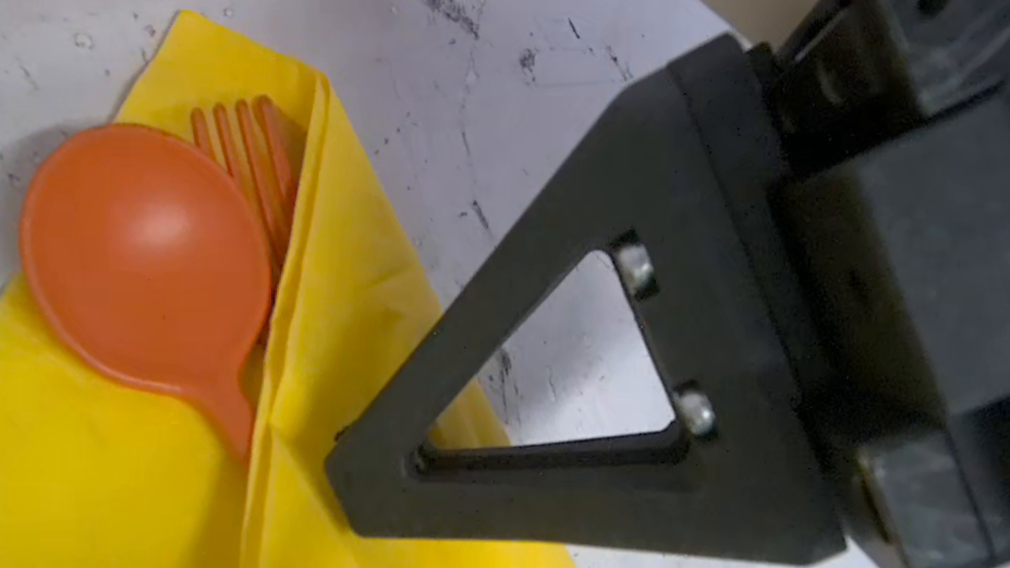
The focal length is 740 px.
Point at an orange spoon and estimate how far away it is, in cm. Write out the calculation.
Position in the image: (145, 258)
Opposite edges: (103, 373), (226, 175)
Size in pixels = √((226 − 103)² + (373 − 175)²) = 233 px
Physical size ≈ 4.1 cm
Depth = focal length × physical size ÷ size in pixels = 740 × 4.1 ÷ 233 = 13.0 cm
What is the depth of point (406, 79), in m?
0.198
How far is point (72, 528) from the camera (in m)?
0.121
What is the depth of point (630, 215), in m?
0.098
